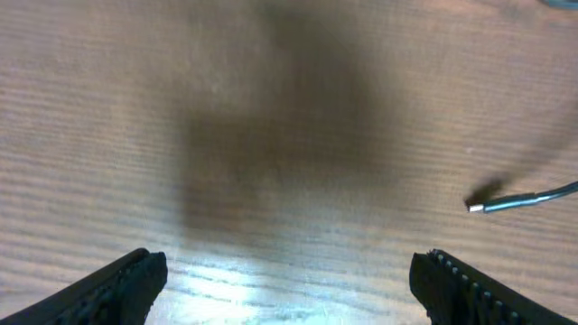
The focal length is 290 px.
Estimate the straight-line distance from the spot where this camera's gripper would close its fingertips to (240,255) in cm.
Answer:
7.2

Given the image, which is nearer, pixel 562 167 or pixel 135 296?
pixel 135 296

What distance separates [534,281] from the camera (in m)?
0.171

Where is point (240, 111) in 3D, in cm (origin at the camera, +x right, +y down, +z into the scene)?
(-2.8, -2.9, 16.4)

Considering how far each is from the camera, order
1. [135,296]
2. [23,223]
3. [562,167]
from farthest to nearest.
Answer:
1. [562,167]
2. [23,223]
3. [135,296]

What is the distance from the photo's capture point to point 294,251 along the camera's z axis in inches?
6.40

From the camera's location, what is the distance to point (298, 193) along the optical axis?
16.4 cm

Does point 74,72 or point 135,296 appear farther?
point 74,72

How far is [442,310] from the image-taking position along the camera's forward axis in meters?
0.086

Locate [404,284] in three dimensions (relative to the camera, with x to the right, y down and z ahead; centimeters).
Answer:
(6.4, 6.9, 16.6)

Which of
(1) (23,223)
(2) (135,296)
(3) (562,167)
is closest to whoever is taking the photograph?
(2) (135,296)

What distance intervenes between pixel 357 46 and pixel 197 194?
12.4cm

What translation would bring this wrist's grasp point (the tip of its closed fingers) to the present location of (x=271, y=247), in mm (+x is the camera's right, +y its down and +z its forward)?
(-10, 13, 67)

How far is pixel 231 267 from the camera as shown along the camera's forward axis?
160mm

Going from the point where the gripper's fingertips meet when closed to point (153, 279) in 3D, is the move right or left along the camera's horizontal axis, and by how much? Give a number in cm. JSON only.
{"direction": "left", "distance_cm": 4.6}

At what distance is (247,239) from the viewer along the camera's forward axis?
6.34 inches

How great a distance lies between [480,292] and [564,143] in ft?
0.544

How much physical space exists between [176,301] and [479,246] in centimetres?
17.4

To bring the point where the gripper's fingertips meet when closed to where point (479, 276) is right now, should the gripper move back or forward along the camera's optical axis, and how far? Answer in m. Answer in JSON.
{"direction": "back", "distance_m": 0.021}

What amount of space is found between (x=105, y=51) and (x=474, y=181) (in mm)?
223

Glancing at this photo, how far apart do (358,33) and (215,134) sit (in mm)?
100

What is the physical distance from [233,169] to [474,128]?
0.143 meters

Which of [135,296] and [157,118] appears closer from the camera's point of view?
[135,296]

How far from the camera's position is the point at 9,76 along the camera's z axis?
0.156 meters

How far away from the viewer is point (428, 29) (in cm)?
17.3

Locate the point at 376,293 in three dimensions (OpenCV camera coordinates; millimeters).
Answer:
(48, 74, 165)

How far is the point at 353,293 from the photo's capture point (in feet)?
0.537
